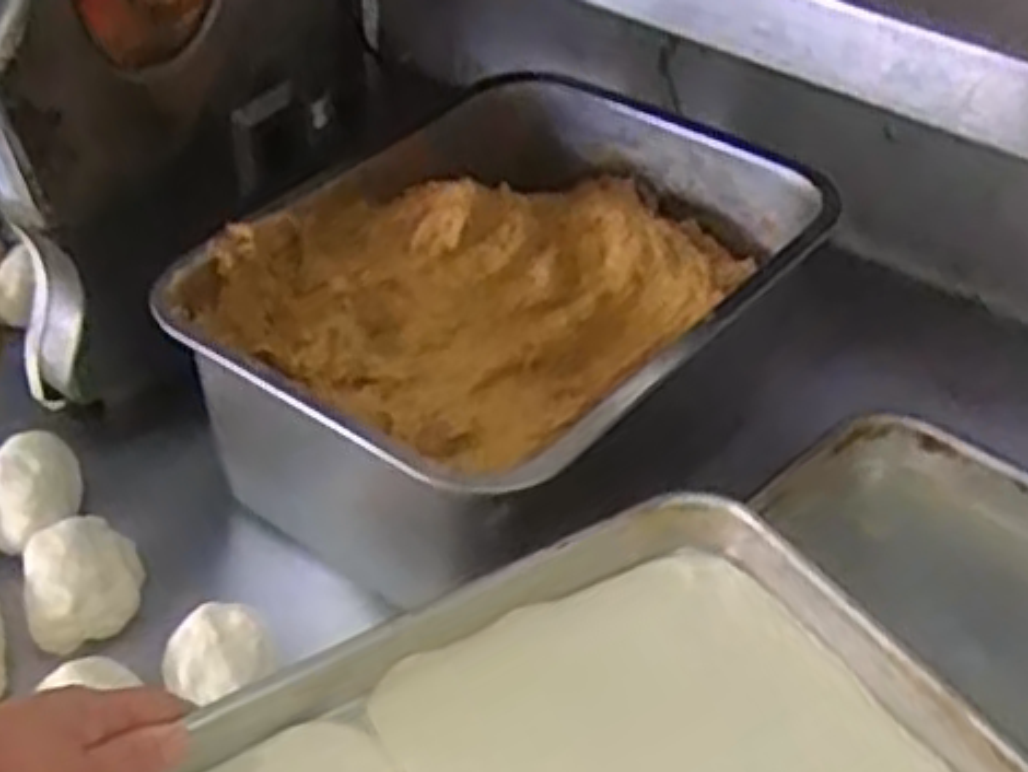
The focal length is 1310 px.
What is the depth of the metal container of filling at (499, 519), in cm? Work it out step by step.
Edge pixels: (240, 503), (817, 172)
Real size ≈ 39.8 cm
Size in pixels = √((817 - 240)² + (503 - 172)²) = 665 px
Depth = focal length × real size / size in pixels = 1310 × 39.8 / 665 = 78.4 cm
